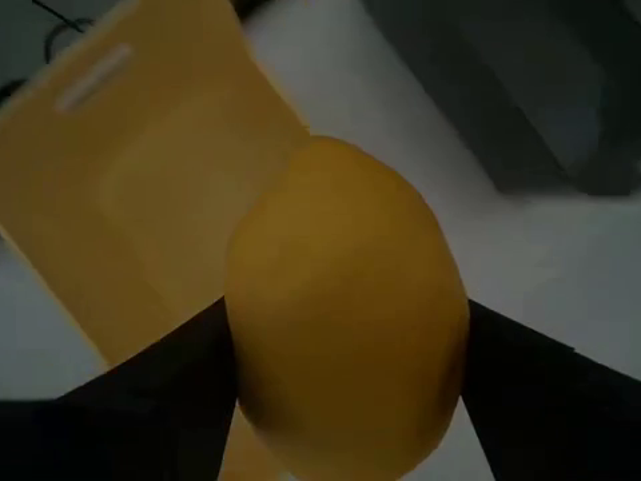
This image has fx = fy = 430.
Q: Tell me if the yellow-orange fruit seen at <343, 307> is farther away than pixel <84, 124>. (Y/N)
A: N
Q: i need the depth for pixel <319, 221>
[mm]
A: That's 86 mm.
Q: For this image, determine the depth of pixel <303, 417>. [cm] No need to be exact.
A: 9 cm or so.
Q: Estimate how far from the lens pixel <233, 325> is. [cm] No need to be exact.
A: The camera is 9 cm from pixel <233, 325>.
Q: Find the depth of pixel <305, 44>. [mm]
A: That's 284 mm.
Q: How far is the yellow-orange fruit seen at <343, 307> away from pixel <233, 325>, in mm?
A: Approximately 23 mm.
